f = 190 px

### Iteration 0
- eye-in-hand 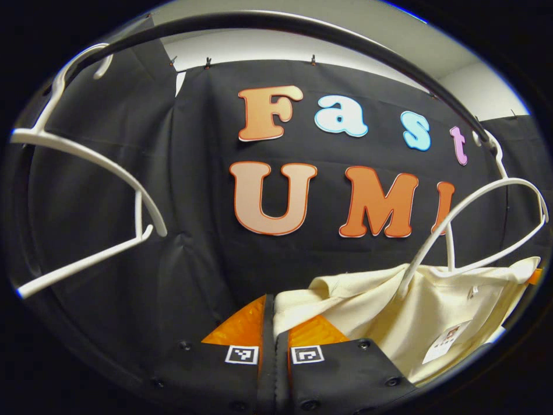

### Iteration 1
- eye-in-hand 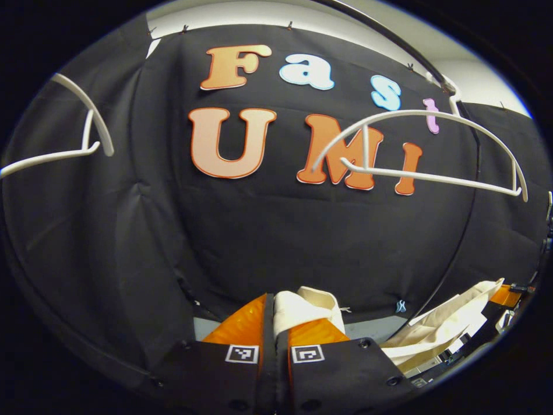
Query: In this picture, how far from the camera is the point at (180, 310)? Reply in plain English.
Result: It's roughly 75.5 centimeters from the lens.
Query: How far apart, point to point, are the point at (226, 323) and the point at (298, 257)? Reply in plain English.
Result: roughly 76.1 centimeters
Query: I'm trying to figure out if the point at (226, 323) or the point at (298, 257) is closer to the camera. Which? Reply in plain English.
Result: The point at (226, 323) is closer to the camera.
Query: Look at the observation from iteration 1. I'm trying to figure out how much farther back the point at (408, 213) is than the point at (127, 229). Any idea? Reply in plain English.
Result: Around 18.9 centimeters deeper.
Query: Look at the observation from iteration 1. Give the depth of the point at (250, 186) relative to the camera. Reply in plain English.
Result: Depth: 69.3 centimeters.
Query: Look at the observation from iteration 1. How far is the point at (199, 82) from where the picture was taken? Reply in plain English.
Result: It's 52.9 centimeters away.
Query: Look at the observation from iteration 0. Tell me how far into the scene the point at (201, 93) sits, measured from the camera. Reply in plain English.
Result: Maybe 68.0 centimeters.
